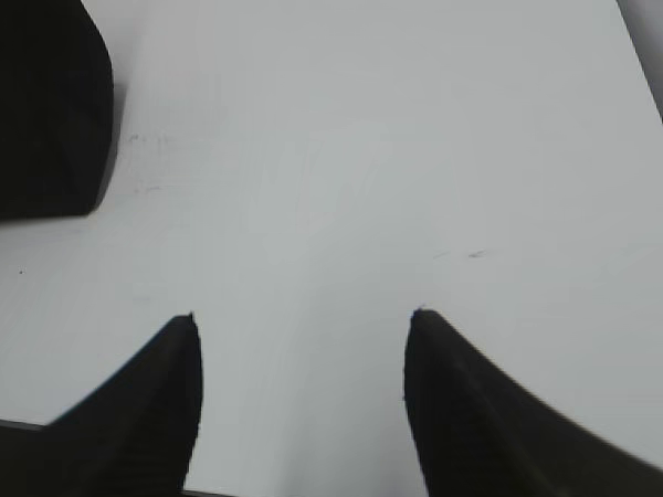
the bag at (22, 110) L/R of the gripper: Left.
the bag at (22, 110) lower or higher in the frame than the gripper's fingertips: Higher.
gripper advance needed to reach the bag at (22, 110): 0.261 m.
